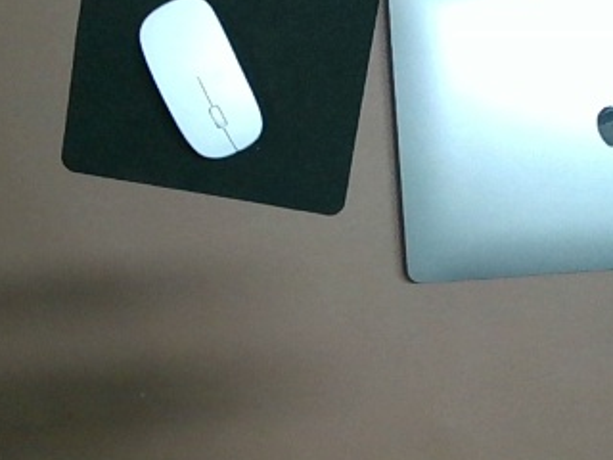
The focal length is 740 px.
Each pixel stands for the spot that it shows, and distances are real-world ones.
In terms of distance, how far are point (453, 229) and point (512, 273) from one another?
0.053m

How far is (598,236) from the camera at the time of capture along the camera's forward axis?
519 millimetres

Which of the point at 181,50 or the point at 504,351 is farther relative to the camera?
the point at 504,351

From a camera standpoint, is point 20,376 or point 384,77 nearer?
point 384,77

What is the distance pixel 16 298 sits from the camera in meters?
0.557

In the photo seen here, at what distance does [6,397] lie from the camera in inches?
22.37

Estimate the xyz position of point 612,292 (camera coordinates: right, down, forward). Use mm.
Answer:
(220, 45, 527)

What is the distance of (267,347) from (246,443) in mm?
76

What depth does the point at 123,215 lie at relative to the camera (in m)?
0.543

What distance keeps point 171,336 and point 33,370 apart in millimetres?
108

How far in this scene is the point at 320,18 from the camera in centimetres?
51.3

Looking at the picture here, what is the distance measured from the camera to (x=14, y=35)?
530mm

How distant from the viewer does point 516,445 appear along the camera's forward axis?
0.548 m

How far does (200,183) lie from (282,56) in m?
0.107

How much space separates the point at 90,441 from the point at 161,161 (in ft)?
0.719

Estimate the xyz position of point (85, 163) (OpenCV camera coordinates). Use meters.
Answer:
(-0.159, -0.048, 0.539)

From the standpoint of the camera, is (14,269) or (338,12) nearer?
(338,12)

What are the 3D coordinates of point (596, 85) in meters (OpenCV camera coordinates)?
(0.201, -0.100, 0.503)

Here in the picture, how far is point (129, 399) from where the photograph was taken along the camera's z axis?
56.2cm

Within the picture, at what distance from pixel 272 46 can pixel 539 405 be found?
32.4 centimetres

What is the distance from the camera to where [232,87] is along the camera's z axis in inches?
19.89
